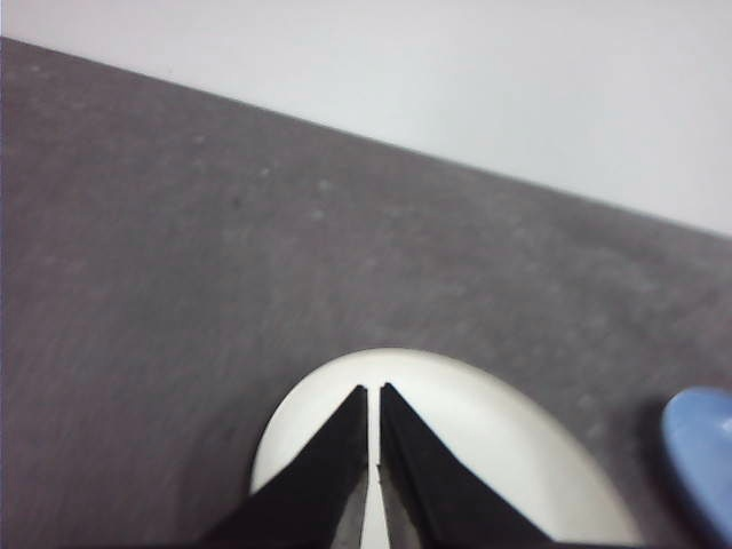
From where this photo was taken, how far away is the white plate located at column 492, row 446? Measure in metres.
0.316 metres.
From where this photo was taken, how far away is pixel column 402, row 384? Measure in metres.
0.321 metres.
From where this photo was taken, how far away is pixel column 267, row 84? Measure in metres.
0.675 metres.
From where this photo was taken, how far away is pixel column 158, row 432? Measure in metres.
0.249 metres.
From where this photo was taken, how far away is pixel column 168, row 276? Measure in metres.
0.345 metres.
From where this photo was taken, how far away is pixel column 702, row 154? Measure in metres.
0.888 metres.
